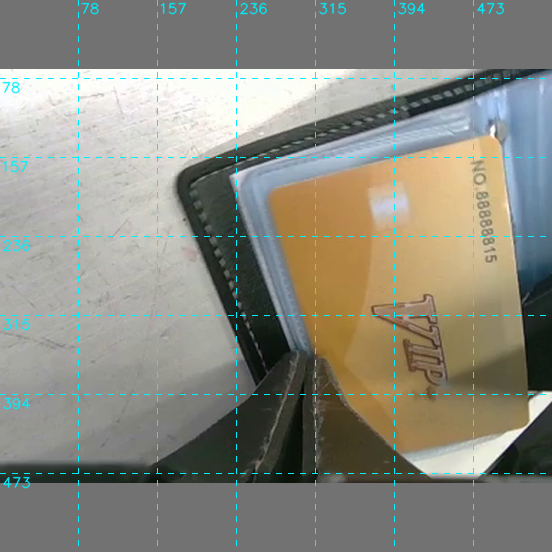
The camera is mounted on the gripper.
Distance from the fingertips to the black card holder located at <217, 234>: 4.2 centimetres.
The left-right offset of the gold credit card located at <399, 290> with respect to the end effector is 2.4 centimetres to the right.
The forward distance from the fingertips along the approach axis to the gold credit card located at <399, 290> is 1.5 centimetres.
